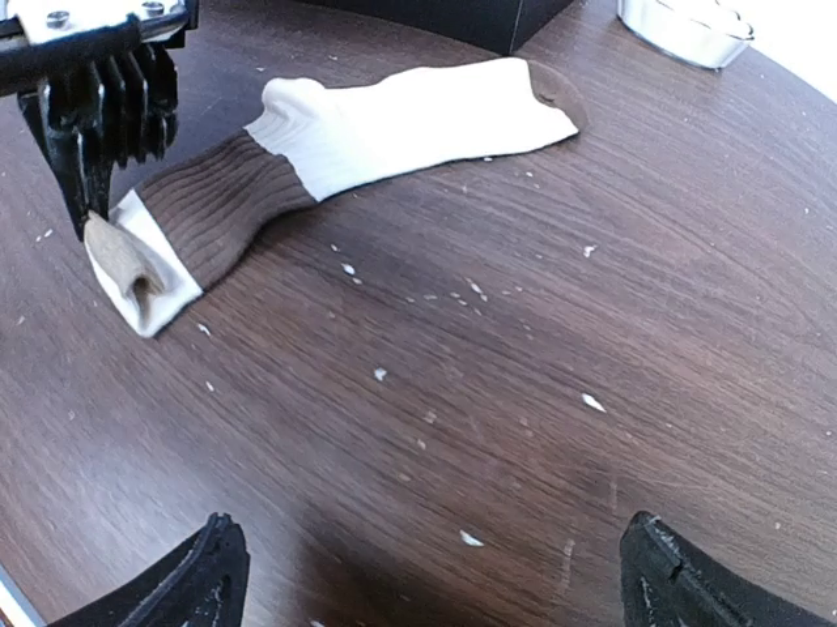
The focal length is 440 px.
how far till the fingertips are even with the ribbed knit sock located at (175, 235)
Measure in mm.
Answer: 102 mm
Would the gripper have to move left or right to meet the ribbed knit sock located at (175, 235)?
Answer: Left
